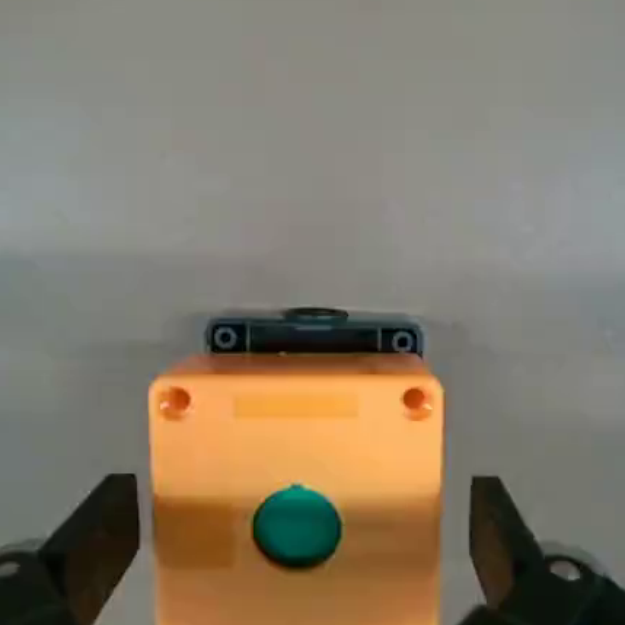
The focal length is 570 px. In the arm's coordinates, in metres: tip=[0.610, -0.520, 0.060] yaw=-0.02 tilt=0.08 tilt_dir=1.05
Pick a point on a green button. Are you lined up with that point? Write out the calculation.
Green button: at (297, 525)
Spot straight below the gripper: (307, 484)
Error right in the picture ≈ -0.002 m
Error up in the picture ≈ -0.001 m
Picture right, in the arm's axes = (cos(yaw), sin(yaw)) = (cos(-0.02), sin(-0.02)) = (1.000, -0.020)
Picture up, in the arm's axes = (-sin(yaw), cos(yaw)) = (0.020, 1.000)
Move = error right * picture right + error up * picture up = -0.002 * (1.000, -0.020) + (-0.001) * (0.020, 1.000) = (-0.002, -0.001) m
New position = tip + move = (0.610, -0.520) + (-0.002, -0.001) = (0.608, -0.521) m
Distance to move = sqrt((-0.002)^2 + (-0.001)^2) = 0.002 m
Lined up (within 0.02 m)? 0.002 < 0.02, so yes
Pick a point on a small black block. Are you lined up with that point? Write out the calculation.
Small black block: at (313, 338)
Spot straight below the gripper: (307, 484)
Error right in the picture ≈ 0.001 m
Error up in the picture ≈ 0.037 m
Picture right, in the arm's axes = (cos(yaw), sin(yaw)) = (cos(-0.02), sin(-0.02)) = (1.000, -0.020)
Picture up, in the arm's axes = (-sin(yaw), cos(yaw)) = (0.020, 1.000)
Move = error right * picture right + error up * picture up = 0.001 * (1.000, -0.020) + 0.037 * (0.020, 1.000) = (0.002, 0.037) m
New position = tip + move = (0.610, -0.520) + (0.002, 0.037) = (0.612, -0.483) m
Distance to move = sqrt(0.002^2 + 0.037^2) = 0.037 m
Lined up (within 0.02 m)? 0.037 >= 0.02, so no
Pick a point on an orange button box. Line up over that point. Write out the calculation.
Orange button box: at (295, 426)
Spot straight below the gripper: (307, 484)
Error right in the picture ≈ -0.002 m
Error up in the picture ≈ 0.023 m
Picture right, in the arm's axes = (cos(yaw), sin(yaw)) = (cos(-0.02), sin(-0.02)) = (1.000, -0.020)
Picture up, in the arm's axes = (-sin(yaw), cos(yaw)) = (0.020, 1.000)
Move = error right * picture right + error up * picture up = -0.002 * (1.000, -0.020) + 0.023 * (0.020, 1.000) = (-0.002, 0.023) m
New position = tip + move = (0.610, -0.520) + (-0.002, 0.023) = (0.608, -0.497) m
Distance to move = sqrt((-0.002)^2 + 0.023^2) = 0.023 m
Lined up already (within 0.02 m)? 0.023 >= 0.02, so no
